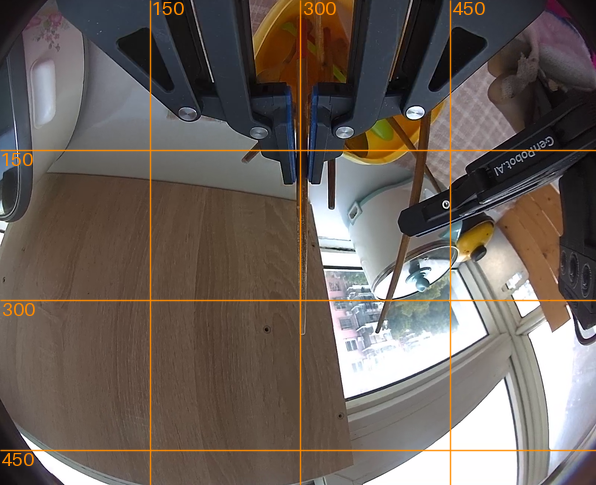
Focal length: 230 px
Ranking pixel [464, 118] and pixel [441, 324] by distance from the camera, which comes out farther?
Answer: pixel [441, 324]
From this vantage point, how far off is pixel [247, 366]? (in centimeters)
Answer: approx. 21.4 cm
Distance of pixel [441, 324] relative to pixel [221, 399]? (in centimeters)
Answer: approx. 57.7 cm
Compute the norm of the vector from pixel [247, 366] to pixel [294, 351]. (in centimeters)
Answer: approx. 5.9 cm
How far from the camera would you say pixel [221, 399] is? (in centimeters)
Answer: approx. 18.3 cm
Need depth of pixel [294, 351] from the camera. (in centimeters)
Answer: approx. 24.4 cm
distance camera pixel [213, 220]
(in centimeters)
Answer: approx. 29.8 cm
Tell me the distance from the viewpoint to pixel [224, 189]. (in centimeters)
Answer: approx. 33.5 cm
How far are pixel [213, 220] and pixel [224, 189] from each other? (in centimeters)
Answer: approx. 6.2 cm
